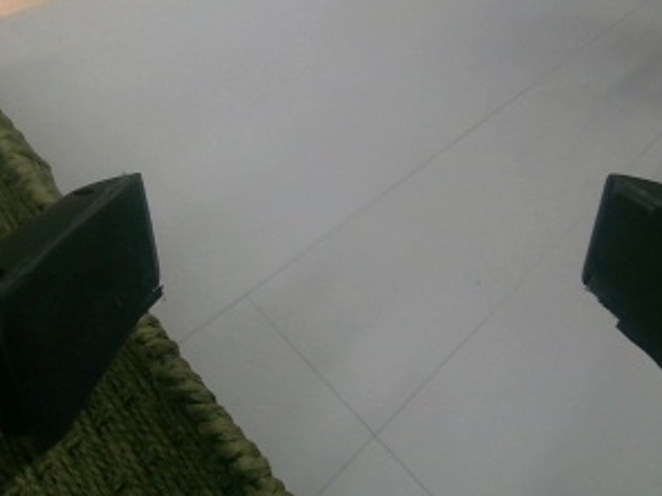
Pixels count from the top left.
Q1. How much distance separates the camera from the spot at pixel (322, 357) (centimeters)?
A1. 23.0

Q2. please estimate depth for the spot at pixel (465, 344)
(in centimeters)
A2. 24.1

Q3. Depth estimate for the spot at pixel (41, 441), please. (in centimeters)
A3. 6.6

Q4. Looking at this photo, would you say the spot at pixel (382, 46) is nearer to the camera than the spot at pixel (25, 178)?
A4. Nope

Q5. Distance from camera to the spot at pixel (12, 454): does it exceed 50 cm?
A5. Nope

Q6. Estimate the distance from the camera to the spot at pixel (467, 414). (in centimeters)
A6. 22.2

